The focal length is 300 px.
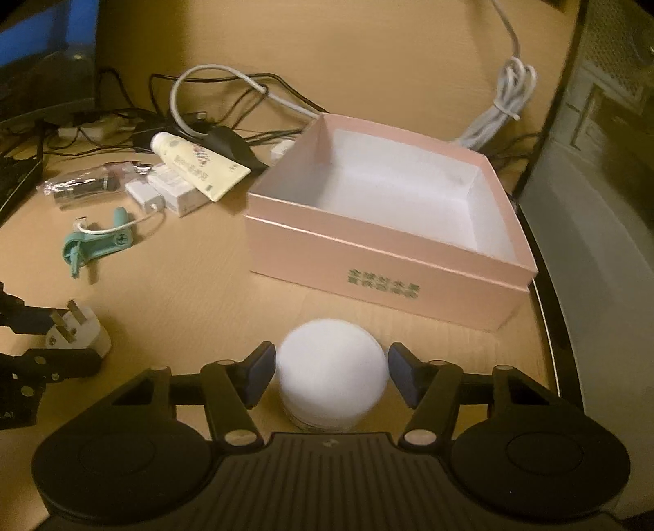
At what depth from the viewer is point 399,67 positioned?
0.29 m

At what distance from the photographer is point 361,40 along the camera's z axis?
0.907 ft

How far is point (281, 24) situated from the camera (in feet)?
0.91

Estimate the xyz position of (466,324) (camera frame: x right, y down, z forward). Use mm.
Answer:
(104, 32, 204)

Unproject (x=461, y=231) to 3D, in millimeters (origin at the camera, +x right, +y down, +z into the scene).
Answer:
(142, -51, 289)

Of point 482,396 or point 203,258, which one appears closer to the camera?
point 482,396

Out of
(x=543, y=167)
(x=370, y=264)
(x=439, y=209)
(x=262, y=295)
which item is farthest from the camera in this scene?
(x=439, y=209)

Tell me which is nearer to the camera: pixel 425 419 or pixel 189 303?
pixel 425 419

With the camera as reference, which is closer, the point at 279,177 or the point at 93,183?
the point at 279,177

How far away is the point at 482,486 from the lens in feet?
0.13

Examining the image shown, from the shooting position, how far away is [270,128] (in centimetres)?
38.9

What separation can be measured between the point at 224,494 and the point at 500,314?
0.21 metres

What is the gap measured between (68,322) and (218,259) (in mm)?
125

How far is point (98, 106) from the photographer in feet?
1.25

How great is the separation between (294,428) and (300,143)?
0.724 ft

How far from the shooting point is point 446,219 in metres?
0.30

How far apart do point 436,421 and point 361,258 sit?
13.0cm

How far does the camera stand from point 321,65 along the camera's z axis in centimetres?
31.1

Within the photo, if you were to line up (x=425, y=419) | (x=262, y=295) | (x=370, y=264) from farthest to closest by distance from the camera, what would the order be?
(x=262, y=295), (x=370, y=264), (x=425, y=419)

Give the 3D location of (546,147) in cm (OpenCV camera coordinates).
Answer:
(22.6, -13.5, 22.6)

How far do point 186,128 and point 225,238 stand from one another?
19.8 cm

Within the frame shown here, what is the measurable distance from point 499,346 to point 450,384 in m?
0.15

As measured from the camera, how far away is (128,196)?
0.27 meters
